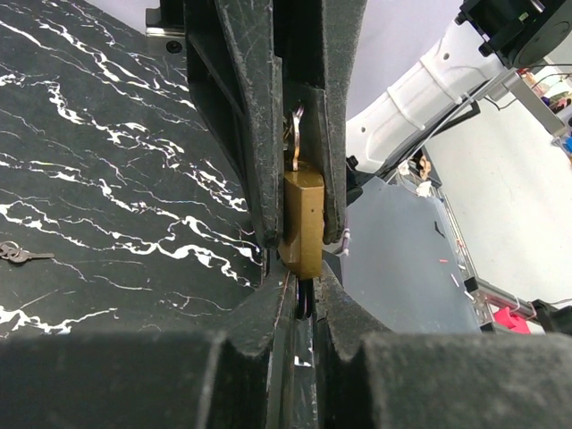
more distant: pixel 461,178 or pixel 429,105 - Pixel 461,178.
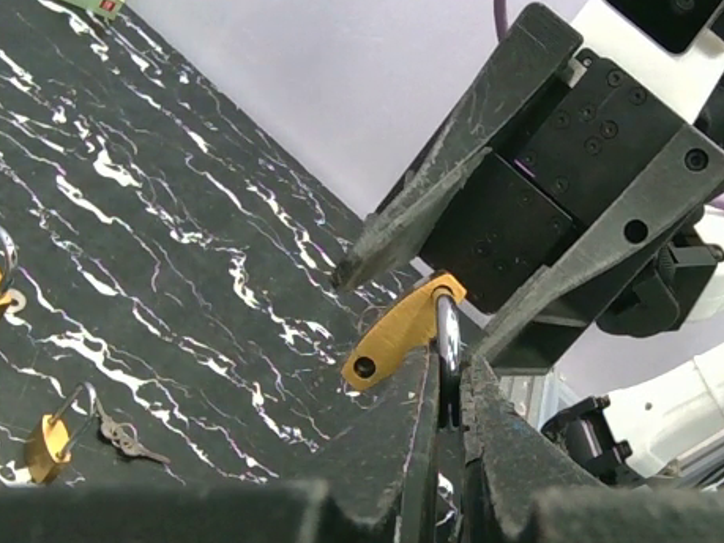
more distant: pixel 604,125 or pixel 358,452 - Pixel 604,125.
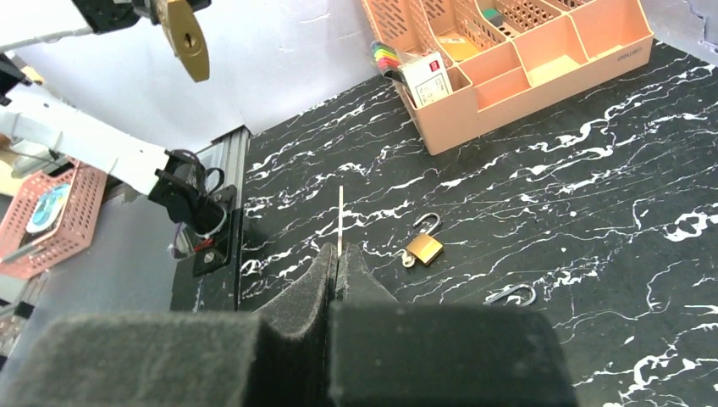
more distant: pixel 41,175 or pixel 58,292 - Pixel 41,175.
